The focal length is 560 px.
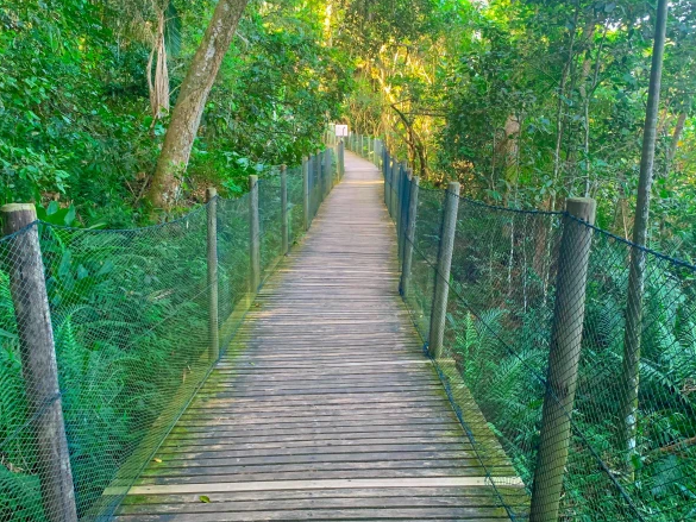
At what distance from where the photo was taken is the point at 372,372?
4.85 meters

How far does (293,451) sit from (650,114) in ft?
13.8

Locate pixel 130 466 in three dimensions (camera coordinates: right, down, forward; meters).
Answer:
(-1.28, 1.21, 3.32)

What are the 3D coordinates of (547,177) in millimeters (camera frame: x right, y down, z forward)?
(3057, -1278, 8519)

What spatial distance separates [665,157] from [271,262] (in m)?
6.21

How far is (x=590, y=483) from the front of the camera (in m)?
3.58

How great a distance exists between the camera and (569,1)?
288 inches

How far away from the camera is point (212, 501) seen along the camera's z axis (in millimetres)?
3116

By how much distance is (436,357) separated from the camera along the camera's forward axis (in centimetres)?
505

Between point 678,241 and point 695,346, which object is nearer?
point 695,346

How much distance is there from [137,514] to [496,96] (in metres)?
8.29

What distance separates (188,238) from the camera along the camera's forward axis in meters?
4.51

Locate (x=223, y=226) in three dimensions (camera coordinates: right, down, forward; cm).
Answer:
(-116, -32, 514)

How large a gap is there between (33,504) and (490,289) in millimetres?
5072

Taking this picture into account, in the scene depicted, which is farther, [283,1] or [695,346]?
[283,1]

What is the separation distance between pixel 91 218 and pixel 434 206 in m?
4.10

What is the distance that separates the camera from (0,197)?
5190 mm

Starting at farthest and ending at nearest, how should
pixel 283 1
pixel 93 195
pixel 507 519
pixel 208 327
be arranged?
pixel 283 1 > pixel 93 195 > pixel 208 327 > pixel 507 519

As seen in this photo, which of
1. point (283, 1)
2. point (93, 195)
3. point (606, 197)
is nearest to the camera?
point (93, 195)

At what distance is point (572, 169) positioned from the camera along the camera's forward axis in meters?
8.49

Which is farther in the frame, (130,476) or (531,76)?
(531,76)

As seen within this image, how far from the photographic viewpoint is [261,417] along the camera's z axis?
407 cm

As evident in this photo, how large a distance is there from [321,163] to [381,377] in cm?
1144
